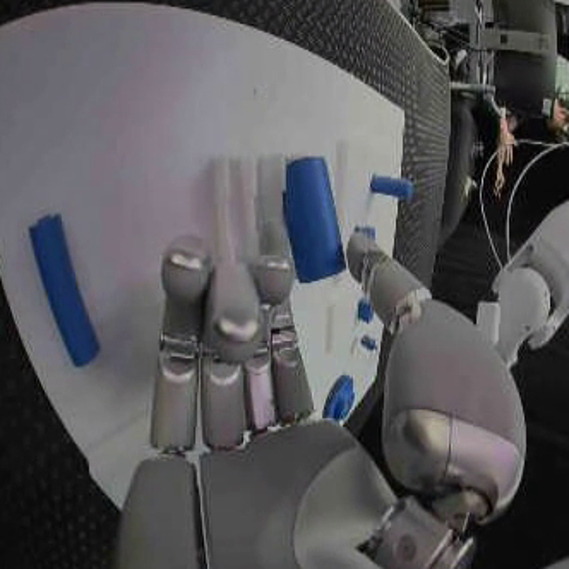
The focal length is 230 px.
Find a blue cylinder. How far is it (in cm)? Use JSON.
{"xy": [316, 215], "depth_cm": 13.1}
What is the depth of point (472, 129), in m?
1.105
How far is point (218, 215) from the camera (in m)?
0.119
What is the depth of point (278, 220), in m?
0.153
